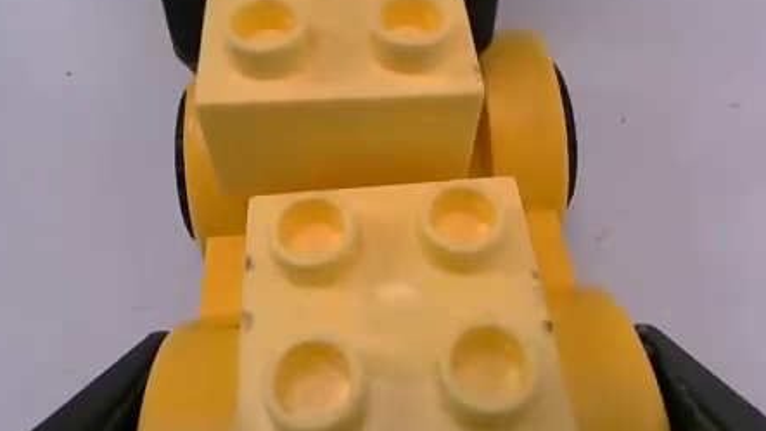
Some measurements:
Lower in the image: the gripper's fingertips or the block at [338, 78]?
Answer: the gripper's fingertips
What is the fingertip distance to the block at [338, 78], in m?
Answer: 0.043 meters
